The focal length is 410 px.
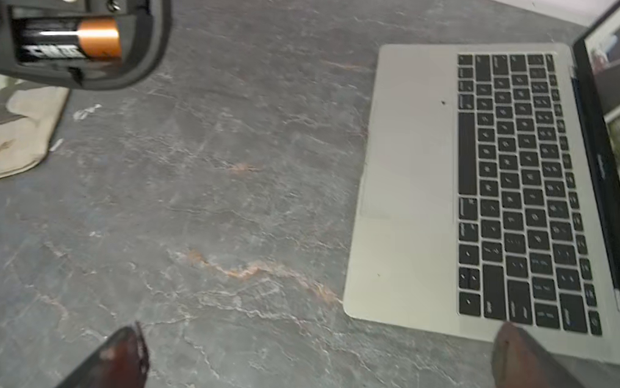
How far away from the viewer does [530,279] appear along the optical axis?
0.345m

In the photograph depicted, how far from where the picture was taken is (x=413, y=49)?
0.487m

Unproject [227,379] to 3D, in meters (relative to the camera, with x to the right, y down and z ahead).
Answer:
(-0.068, 0.139, 0.370)

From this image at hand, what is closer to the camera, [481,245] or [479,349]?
[479,349]

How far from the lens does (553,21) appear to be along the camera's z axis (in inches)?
18.47

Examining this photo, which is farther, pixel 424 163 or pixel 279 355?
pixel 424 163

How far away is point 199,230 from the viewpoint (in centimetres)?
43.9

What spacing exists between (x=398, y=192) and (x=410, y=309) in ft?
0.330

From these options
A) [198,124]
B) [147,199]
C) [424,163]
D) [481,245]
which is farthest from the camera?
[198,124]

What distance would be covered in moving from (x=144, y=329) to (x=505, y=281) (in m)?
0.321

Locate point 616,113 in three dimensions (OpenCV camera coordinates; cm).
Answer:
(28.3, -7.0, 36.8)

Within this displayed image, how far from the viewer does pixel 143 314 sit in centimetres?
41.1

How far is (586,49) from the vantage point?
41.8 cm

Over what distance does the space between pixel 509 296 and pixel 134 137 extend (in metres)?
0.444

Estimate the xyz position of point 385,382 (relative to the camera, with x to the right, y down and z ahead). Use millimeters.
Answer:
(59, 132, 344)

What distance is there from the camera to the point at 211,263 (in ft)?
1.379

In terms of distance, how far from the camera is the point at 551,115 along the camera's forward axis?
407 mm

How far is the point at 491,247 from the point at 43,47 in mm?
346

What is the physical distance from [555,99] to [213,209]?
37.4 centimetres

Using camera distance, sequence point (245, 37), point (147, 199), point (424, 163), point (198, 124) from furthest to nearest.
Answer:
point (245, 37) > point (198, 124) > point (147, 199) > point (424, 163)

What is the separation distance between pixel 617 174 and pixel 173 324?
41.4 centimetres

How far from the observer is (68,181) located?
0.510m

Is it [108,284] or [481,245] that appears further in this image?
[108,284]
